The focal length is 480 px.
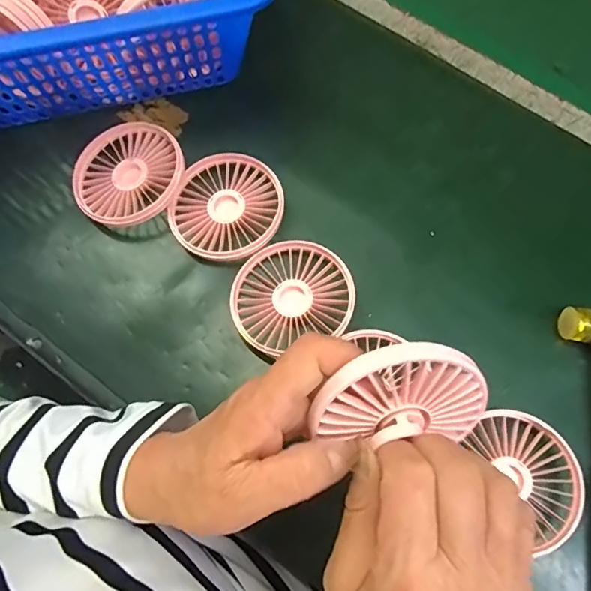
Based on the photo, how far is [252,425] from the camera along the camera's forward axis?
0.209 metres

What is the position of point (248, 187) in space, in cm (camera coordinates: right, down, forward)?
(-3.7, -8.6, 38.0)

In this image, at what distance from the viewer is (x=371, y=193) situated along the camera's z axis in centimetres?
39.2

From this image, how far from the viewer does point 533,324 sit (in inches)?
14.30

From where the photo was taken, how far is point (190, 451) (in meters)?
0.223

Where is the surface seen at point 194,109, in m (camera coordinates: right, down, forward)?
(-0.087, -0.161, 0.415)

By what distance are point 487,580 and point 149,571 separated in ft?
0.539

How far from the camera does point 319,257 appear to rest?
1.192 feet

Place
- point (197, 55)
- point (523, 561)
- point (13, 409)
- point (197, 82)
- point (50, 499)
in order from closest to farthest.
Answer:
point (523, 561) → point (50, 499) → point (13, 409) → point (197, 55) → point (197, 82)

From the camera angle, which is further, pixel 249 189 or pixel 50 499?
pixel 249 189

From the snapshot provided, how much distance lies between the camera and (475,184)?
1.298 ft

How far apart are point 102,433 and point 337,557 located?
0.140 m

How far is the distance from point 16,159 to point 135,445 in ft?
1.048

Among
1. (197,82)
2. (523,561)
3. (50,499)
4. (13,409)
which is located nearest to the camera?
(523,561)

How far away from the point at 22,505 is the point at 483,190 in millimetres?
388

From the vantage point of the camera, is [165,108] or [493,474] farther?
[165,108]

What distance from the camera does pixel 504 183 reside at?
39.5 centimetres

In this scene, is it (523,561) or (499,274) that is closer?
(523,561)

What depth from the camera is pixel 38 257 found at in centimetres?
37.9

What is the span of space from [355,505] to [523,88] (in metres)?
0.388

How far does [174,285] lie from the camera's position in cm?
37.1

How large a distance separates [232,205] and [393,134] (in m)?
0.151

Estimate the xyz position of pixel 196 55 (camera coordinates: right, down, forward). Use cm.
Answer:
(-7.6, -18.4, 36.7)
